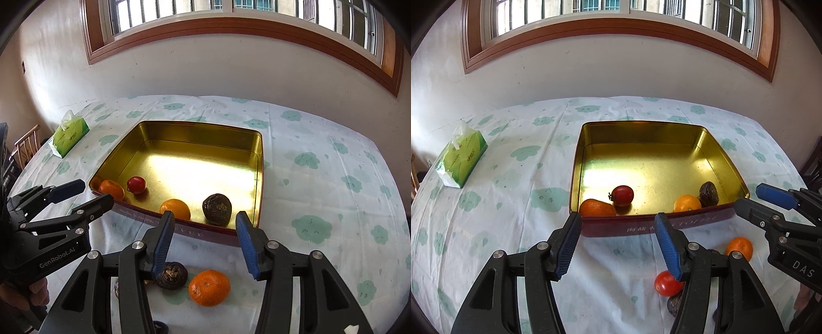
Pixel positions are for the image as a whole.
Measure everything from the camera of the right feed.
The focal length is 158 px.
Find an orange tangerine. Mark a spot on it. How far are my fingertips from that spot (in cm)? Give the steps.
Where the fingertips would meet: at (617, 215), depth ≈ 13.1 cm
Orange tangerine: at (597, 208), depth ≈ 16.2 cm
Forward = object depth − fingertip depth = 16.2 − 13.1 = 3.1 cm
Right of the fingertips ≈ -2.1 cm
Down from the fingertips ≈ 0.1 cm
Distance = √(forward² + right² + down²) = √(3.1² + (-2.1)² + 0.1²) = 3.7 cm
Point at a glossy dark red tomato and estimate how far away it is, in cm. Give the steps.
Location: (622, 195)
Edges: (614, 188), (629, 203)
Size in pixels = √((629 − 614)² + (203 − 188)²) = 21 px
Actual size ≈ 2.8 cm
Distance from the camera = focal length × actual size / size in pixels = 158 × 2.8 / 21 = 21.1 cm
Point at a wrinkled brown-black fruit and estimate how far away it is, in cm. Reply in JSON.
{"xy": [708, 194], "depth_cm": 19.3}
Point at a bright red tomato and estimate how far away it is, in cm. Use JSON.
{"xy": [665, 284], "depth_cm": 12.2}
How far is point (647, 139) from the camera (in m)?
0.293
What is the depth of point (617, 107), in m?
0.405
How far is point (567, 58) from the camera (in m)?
0.452
